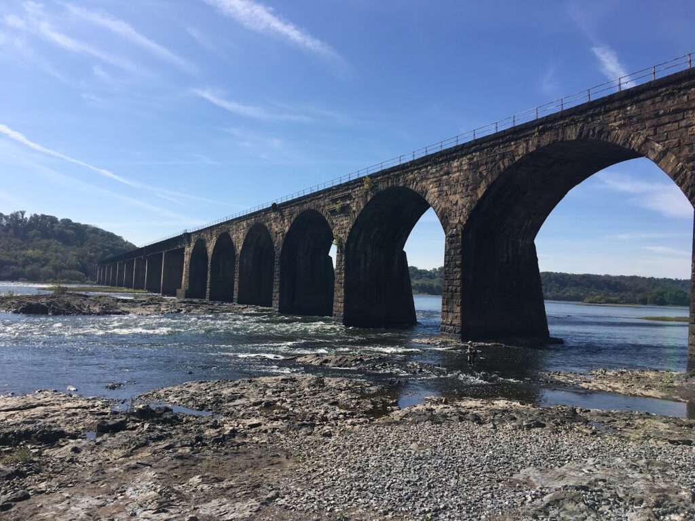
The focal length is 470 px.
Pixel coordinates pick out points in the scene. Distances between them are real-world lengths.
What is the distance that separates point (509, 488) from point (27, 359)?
806 inches

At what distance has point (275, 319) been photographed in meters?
43.8

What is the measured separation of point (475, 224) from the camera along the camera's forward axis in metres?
27.6

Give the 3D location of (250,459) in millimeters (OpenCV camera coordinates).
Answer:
(-1701, 3503, 8336)

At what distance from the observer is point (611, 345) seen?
32000mm

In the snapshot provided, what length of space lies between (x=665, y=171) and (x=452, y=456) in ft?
52.4

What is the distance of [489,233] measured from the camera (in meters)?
28.4

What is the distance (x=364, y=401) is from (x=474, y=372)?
23.6 feet

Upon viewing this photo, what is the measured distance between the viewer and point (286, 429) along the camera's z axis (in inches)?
404

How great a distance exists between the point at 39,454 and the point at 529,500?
8247 mm

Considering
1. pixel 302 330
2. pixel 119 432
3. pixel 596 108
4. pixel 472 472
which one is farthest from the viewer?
pixel 302 330

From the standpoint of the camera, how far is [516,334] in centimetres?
2941

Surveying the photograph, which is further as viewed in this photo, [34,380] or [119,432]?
[34,380]

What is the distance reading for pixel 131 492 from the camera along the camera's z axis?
6781mm

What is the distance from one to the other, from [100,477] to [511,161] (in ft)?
75.4

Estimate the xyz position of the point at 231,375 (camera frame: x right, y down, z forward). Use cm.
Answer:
(-428, 425, 1752)

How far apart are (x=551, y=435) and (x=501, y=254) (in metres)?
20.3

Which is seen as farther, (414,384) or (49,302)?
(49,302)

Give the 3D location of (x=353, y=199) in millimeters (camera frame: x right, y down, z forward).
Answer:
(513, -4887, 37719)

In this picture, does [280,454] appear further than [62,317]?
No

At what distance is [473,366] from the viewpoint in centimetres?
2002

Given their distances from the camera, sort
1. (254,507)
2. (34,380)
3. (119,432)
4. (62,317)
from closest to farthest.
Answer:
(254,507) < (119,432) < (34,380) < (62,317)

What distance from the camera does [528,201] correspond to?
91.0ft
